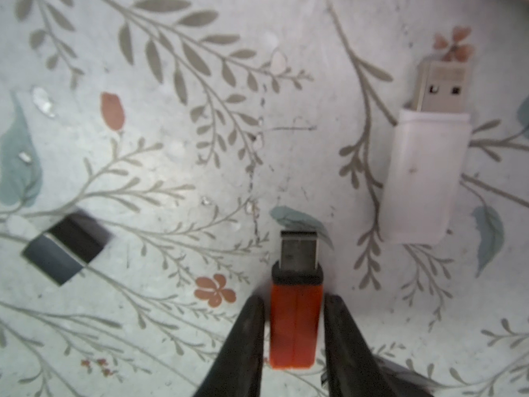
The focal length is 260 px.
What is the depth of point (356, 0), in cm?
6.6
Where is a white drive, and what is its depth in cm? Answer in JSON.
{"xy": [425, 175], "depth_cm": 7.4}
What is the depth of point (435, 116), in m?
0.070
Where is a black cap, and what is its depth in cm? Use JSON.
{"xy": [66, 253], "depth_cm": 7.8}
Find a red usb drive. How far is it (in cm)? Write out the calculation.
Location: (293, 322)
Opposite edges: (270, 299), (322, 300)
Span in pixels = √((322 − 270)² + (300 − 299)²) = 52 px
Physical span ≈ 1.8 cm
Depth = focal length × physical span / span in pixels = 260 × 1.8 / 52 = 9.0 cm
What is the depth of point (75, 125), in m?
0.073
